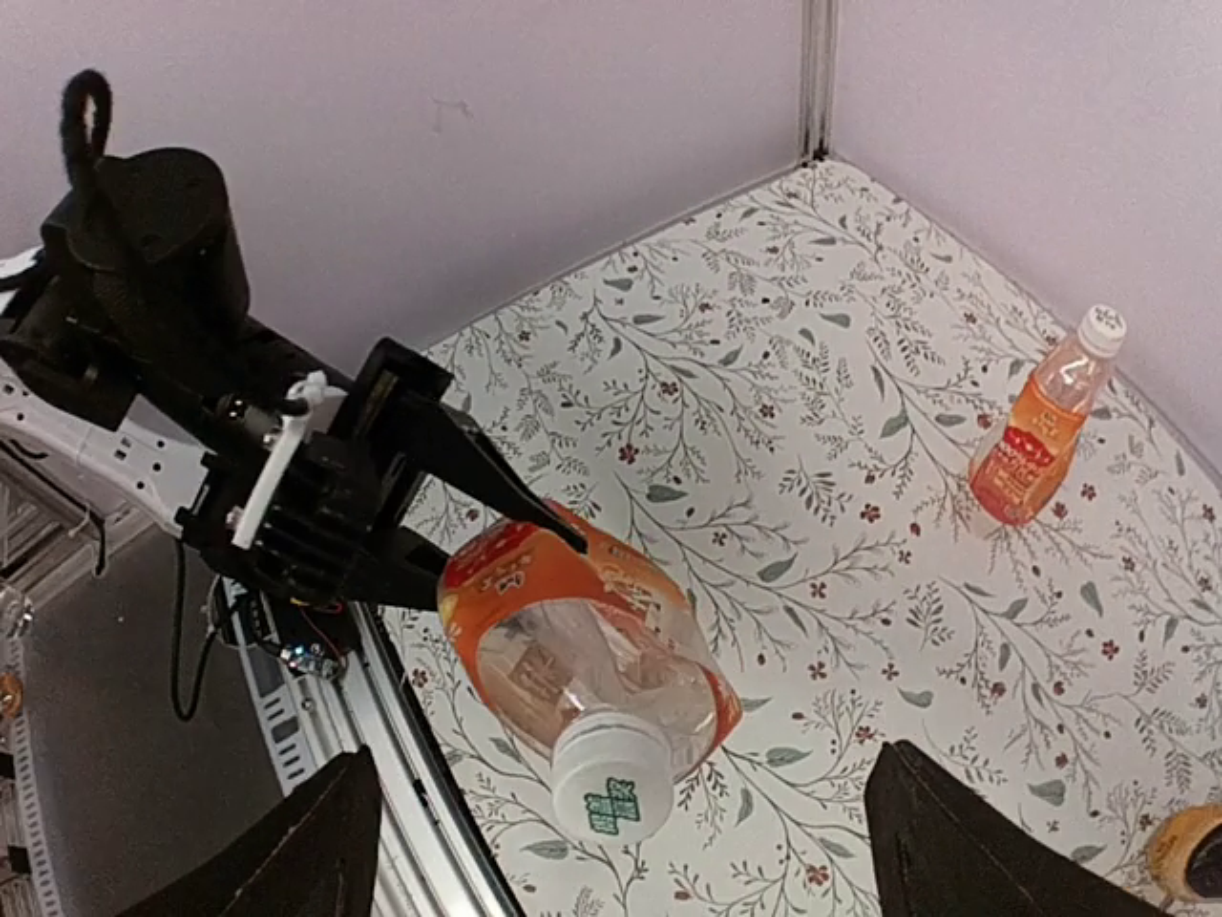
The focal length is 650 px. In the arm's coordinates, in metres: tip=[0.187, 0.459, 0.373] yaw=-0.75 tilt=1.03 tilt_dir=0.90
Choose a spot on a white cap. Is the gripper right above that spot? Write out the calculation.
White cap: at (613, 788)
Where the gripper would land: (652, 802)
Gap right in the picture ≈ -0.008 m
Gap up in the picture ≈ 0.004 m
Picture right, in the arm's axes = (cos(yaw), sin(yaw)) = (cos(-0.75), sin(-0.75)) = (0.732, -0.682)
Picture up, in the arm's axes = (-sin(yaw), cos(yaw)) = (0.682, 0.732)
Move = gap right × picture right + gap up × picture up = -0.008 × (0.732, -0.682) + 0.004 × (0.682, 0.732) = (-0.003, 0.008) m
Goal = tip + move = (0.187, 0.459) + (-0.003, 0.008) = (0.184, 0.467) m
Length of the move = √((-0.003)² + 0.008²) = 0.009 m
Lined up (within 0.02 m)? 0.009 < 0.02, so yes
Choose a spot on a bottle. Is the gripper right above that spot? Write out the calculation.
Bottle: at (1020, 463)
Where the gripper would land: (652, 802)
Gap right in the picture ≈ 0.245 m
Gap up in the picture ≈ 0.197 m
Picture right, in the arm's axes = (cos(yaw), sin(yaw)) = (cos(-0.75), sin(-0.75)) = (0.732, -0.682)
Picture up, in the arm's axes = (-sin(yaw), cos(yaw)) = (0.682, 0.732)
Move = gap right × picture right + gap up × picture up = 0.245 × (0.732, -0.682) + 0.197 × (0.682, 0.732) = (0.314, -0.023) m
Goal = tip + move = (0.187, 0.459) + (0.314, -0.023) = (0.501, 0.436) m
Length of the move = √(0.314² + (-0.023)²) = 0.315 m
Lined up (within 0.02 m)? 0.315 ≥ 0.02, so no
